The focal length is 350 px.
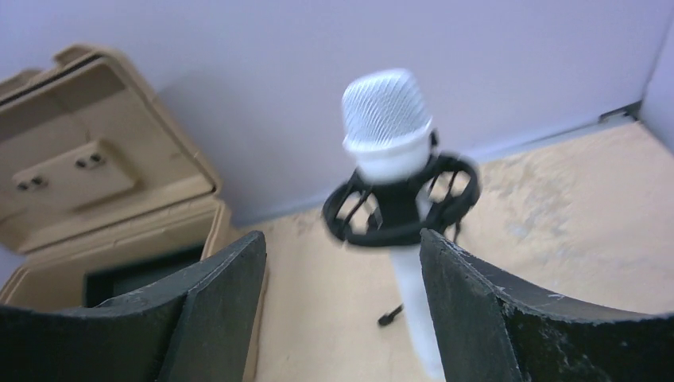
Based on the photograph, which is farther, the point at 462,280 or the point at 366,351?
the point at 366,351

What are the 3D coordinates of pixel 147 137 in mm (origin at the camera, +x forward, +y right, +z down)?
(491, -281, -84)

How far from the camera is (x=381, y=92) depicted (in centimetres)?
17.4

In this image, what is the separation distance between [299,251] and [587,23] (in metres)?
0.55

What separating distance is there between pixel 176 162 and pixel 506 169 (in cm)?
52.8

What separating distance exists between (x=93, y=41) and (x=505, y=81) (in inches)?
23.05

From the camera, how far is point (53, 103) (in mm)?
449

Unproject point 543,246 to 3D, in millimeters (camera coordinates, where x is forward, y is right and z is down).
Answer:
(468, 273, 69)

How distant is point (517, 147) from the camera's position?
59.7 centimetres

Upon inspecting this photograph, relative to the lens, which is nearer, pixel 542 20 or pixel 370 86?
pixel 370 86

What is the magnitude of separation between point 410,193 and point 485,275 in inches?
3.98

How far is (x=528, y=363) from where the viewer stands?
2.55 inches

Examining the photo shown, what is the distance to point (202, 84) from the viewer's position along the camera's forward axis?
507mm

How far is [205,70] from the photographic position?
49.1 centimetres

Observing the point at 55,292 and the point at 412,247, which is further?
the point at 55,292

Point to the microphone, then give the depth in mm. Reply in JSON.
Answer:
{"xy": [387, 127], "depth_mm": 176}

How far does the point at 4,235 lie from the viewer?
602 mm

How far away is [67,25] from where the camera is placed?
0.44m
